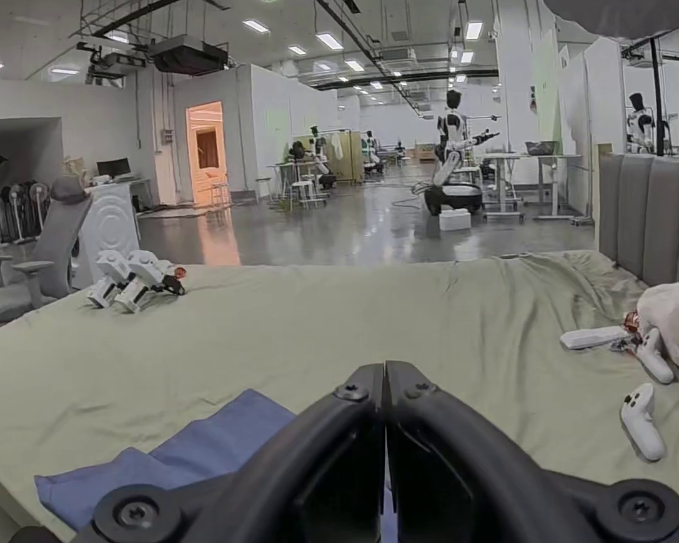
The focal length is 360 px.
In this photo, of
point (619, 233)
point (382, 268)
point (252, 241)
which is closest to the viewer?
point (619, 233)

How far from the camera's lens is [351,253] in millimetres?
3216

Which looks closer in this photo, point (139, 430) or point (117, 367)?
point (139, 430)

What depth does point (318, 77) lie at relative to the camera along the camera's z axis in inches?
270.54

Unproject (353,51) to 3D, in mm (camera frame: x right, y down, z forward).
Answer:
(191, -4696, 6646)

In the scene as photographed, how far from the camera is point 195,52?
19.038 ft

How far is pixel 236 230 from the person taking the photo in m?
4.74

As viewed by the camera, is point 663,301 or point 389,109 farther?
point 389,109

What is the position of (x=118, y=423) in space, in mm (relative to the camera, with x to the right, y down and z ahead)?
(-405, 287, 545)

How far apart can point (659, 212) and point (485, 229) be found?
287.1cm

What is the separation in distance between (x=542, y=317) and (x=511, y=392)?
280mm

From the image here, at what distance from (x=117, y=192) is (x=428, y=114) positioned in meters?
5.60

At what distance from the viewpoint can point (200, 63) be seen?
6.20 metres

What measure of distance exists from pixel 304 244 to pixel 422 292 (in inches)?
110.69

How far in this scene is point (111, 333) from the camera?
88.7cm

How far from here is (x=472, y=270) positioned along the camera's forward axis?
1.08 meters

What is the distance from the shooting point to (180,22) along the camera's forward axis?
230.01 inches
